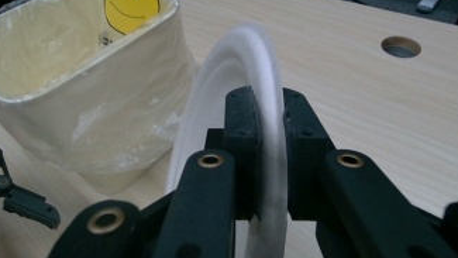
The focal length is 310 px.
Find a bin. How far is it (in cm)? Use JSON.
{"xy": [71, 85], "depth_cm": 20.8}
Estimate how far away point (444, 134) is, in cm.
30.3
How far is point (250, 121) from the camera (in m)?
0.082
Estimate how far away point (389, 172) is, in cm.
28.0
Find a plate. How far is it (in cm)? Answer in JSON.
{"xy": [265, 109], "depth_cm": 8.6}
